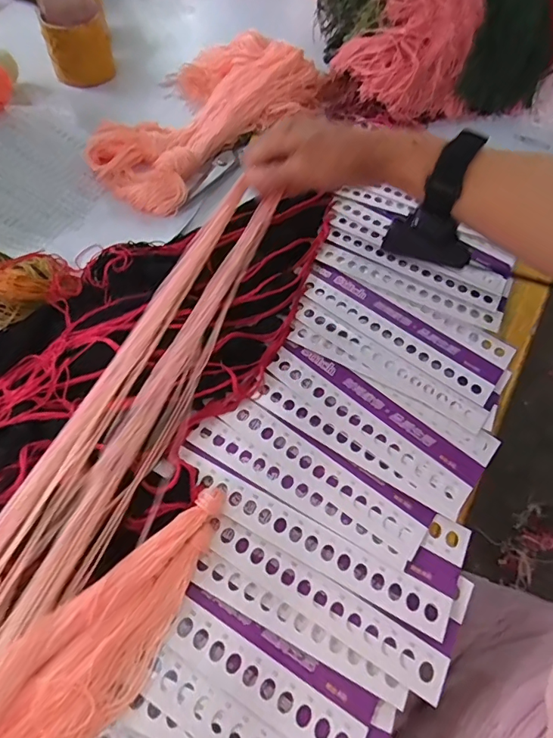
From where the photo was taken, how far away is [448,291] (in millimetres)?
504

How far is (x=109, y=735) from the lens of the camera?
31.7cm

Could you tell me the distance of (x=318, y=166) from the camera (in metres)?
0.408

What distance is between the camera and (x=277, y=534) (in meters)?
0.378

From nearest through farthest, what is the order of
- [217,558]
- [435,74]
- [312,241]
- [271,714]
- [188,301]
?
[271,714]
[217,558]
[188,301]
[312,241]
[435,74]

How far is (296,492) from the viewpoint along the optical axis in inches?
15.62

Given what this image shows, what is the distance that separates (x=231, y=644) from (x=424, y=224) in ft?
1.133

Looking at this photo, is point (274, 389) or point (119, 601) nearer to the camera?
point (119, 601)

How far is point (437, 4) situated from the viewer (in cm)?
59.7

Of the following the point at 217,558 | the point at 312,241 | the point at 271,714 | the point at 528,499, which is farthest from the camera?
the point at 528,499

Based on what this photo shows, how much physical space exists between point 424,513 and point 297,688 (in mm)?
152

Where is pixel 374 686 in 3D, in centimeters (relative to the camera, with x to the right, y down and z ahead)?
(6.4, 20.8, 33.4)

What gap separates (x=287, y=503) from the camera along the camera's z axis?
15.40 inches

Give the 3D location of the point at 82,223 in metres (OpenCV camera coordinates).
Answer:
(-0.212, -0.159, 0.512)

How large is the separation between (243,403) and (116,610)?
18.1cm

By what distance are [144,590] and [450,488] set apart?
9.67 inches

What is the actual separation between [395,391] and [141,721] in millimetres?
306

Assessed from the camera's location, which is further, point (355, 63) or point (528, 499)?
point (528, 499)

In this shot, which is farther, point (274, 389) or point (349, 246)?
point (349, 246)

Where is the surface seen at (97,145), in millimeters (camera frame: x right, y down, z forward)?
(-204, -255, 530)

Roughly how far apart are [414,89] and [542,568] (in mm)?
957

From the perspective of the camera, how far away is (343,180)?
42.2cm

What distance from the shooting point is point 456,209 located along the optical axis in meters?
0.372
